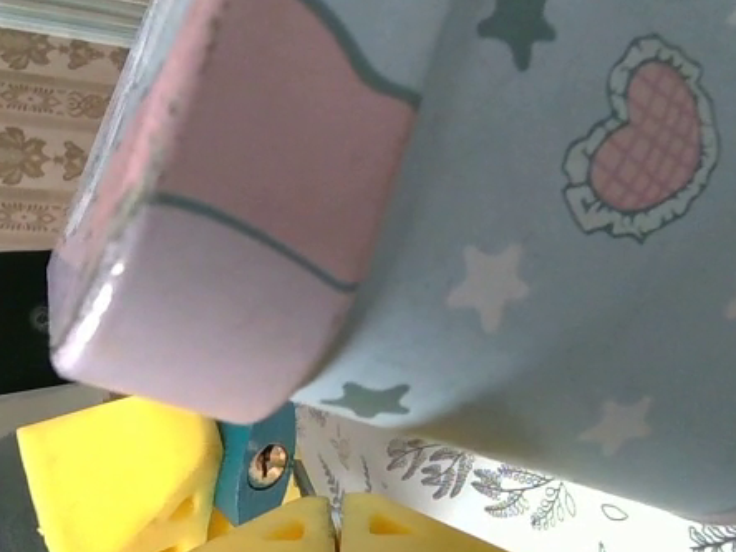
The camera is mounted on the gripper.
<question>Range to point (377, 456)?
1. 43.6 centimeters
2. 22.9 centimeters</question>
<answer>2.</answer>
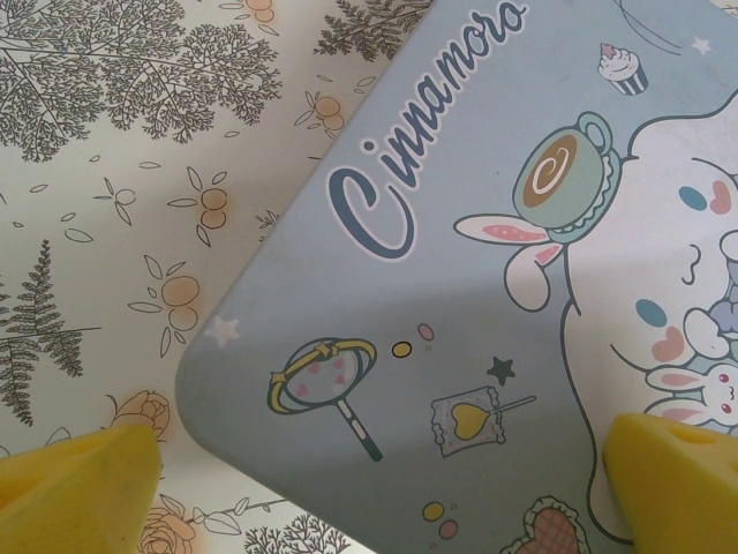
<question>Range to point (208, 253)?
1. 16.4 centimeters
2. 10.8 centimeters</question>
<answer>1.</answer>
